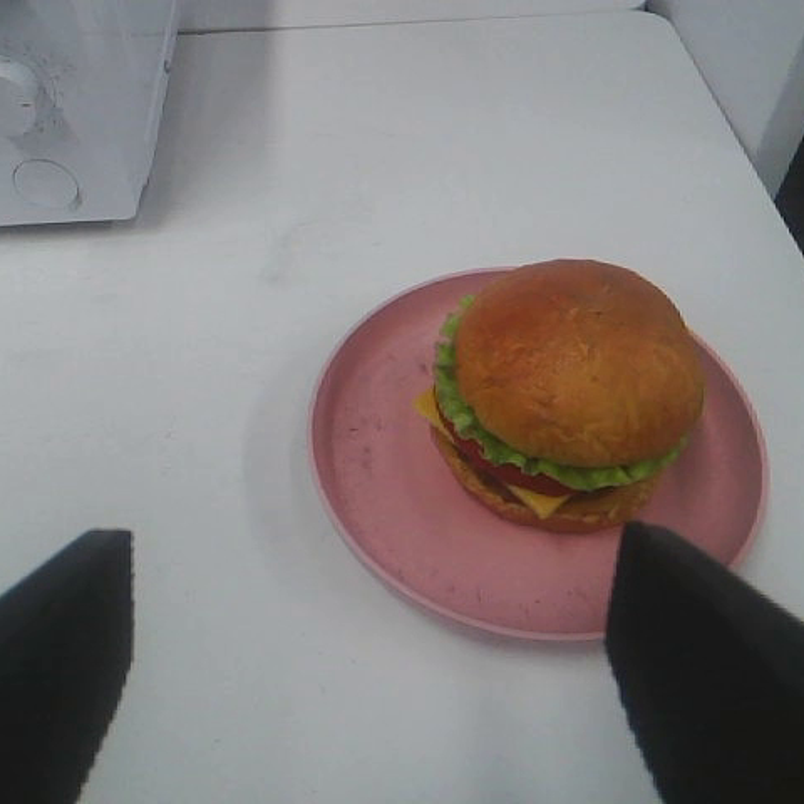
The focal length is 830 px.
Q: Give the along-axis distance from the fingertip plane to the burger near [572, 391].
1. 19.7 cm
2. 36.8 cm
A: 1
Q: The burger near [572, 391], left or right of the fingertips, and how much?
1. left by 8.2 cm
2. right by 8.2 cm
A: 2
